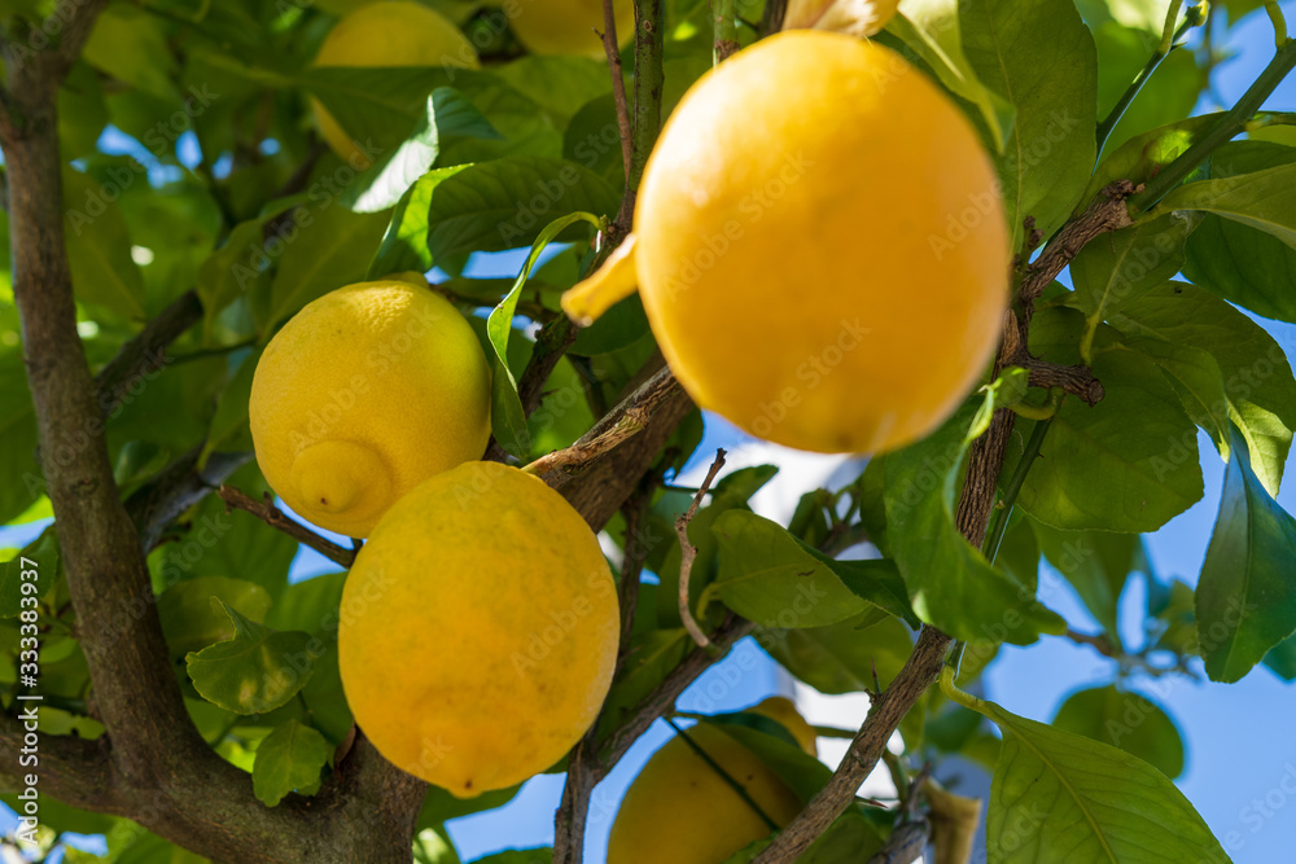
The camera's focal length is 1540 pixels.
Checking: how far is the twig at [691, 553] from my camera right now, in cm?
Somewhere near 39.8 centimeters.
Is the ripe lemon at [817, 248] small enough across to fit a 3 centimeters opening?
nope
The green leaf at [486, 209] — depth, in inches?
Estimated at 17.9 inches.
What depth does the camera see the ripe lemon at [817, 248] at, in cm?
I'd say 27.0 centimeters.
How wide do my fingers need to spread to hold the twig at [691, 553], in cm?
Just about 0.4 centimeters.
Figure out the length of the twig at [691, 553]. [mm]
51 millimeters, roughly.
